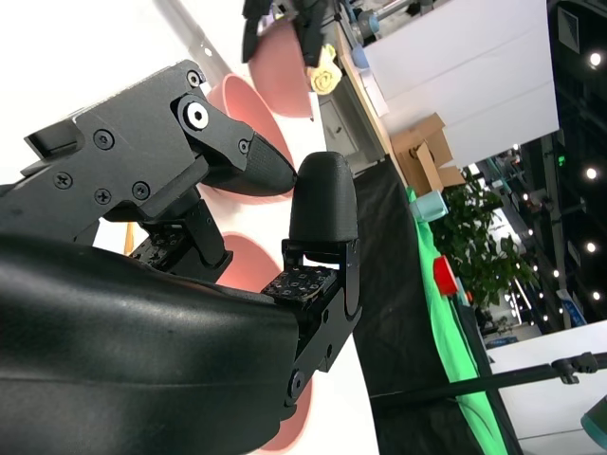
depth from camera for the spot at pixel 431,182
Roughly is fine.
1.97 m

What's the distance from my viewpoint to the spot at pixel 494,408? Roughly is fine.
0.92 m

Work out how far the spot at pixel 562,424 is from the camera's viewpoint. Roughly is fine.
1.53 m

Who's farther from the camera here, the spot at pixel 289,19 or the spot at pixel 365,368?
the spot at pixel 365,368

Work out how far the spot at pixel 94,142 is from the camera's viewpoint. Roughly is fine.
0.07 m

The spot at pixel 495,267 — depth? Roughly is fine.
3.45 m

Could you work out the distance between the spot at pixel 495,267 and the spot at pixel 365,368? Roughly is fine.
3.07 m

